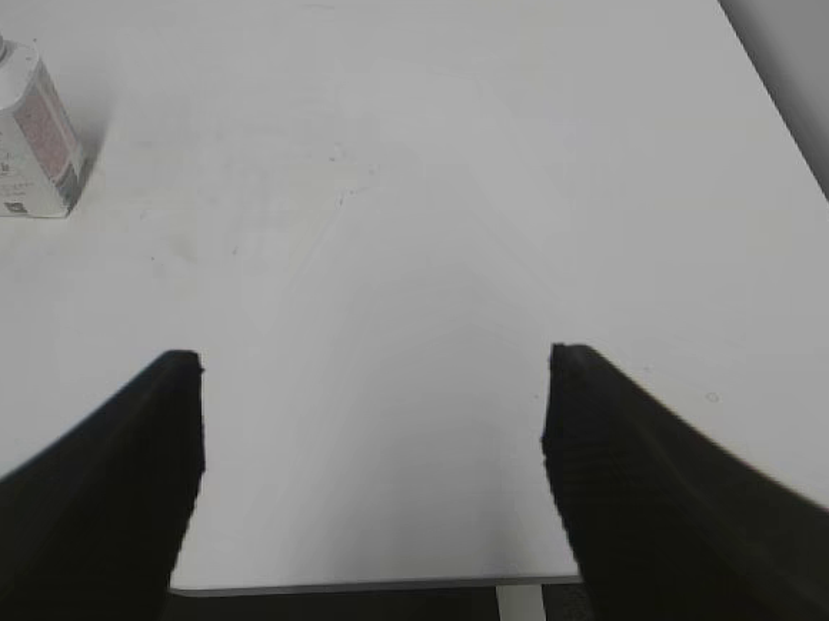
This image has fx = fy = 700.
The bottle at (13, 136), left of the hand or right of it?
Hmm, left.
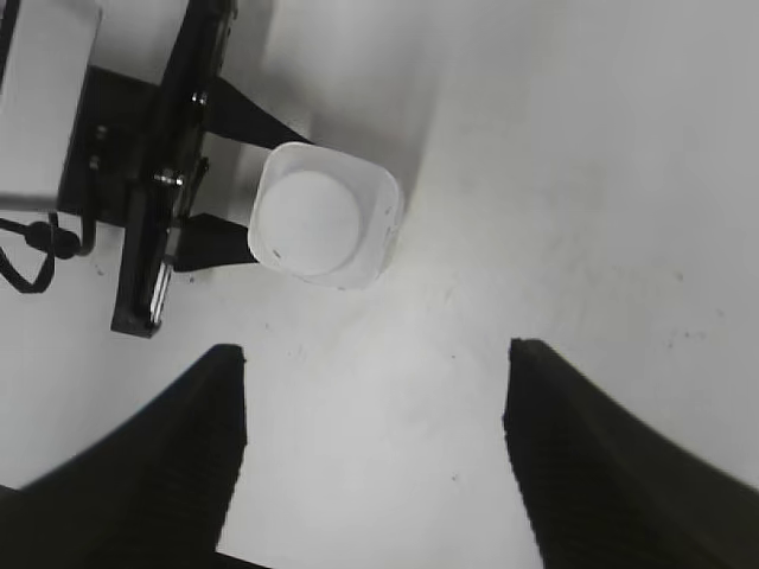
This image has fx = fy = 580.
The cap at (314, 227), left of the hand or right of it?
Hmm, left.
